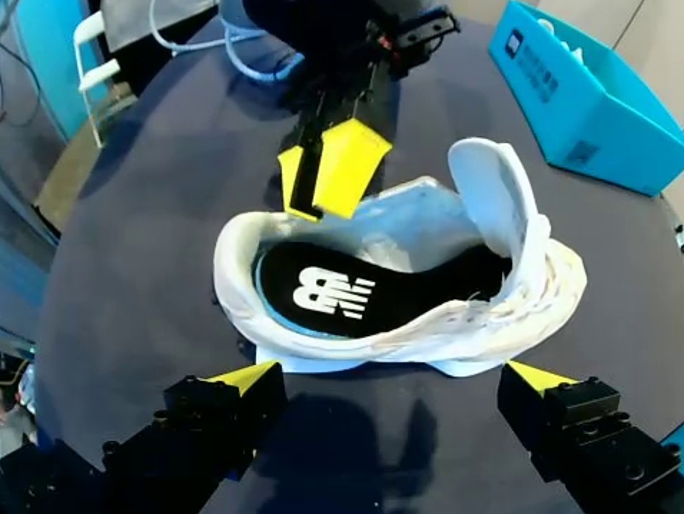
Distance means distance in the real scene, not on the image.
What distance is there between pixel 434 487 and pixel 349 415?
9.1 cm

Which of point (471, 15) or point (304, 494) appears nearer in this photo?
point (304, 494)

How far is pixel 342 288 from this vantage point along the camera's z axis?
0.572ft

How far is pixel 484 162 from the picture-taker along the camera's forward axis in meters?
0.115

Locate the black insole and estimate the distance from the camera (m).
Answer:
(347,287), 0.176 m

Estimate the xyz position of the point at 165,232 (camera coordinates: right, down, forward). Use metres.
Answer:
(-0.180, -0.024, 0.267)

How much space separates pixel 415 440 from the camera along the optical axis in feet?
0.639

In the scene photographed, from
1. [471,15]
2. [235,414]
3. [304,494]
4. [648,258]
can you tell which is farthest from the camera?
[471,15]

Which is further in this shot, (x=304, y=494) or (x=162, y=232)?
(x=162, y=232)

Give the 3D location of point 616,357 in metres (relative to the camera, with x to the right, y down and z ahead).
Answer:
(0.292, 0.113, 0.213)

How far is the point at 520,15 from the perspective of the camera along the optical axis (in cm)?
33.6

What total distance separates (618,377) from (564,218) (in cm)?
20.4

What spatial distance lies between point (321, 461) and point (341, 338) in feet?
0.379

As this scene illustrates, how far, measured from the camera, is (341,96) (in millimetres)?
147

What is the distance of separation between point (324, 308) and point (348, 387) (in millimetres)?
88

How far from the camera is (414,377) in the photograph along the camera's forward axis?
0.217 metres

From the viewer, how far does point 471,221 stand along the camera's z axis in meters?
0.156

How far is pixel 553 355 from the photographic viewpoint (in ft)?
0.721
